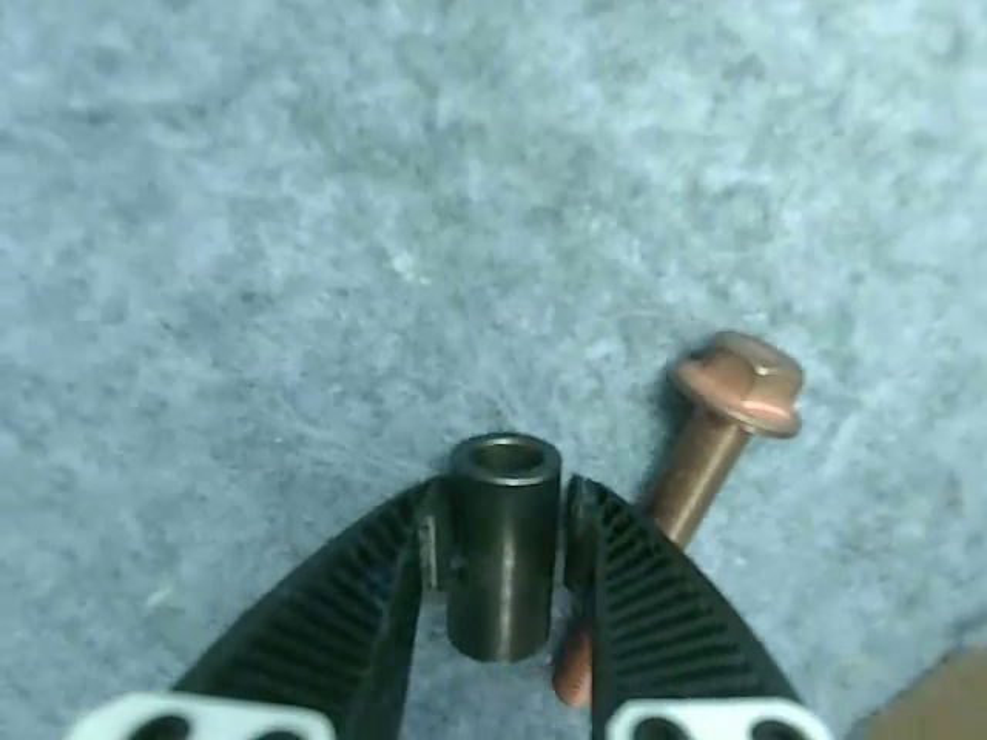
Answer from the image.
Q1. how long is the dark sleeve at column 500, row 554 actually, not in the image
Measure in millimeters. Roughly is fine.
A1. About 38 millimeters

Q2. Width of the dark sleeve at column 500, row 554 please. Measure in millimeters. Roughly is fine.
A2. About 17 millimeters

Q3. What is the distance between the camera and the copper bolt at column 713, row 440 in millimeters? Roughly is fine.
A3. About 106 millimeters

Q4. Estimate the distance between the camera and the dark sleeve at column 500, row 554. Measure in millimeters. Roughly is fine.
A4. About 107 millimeters

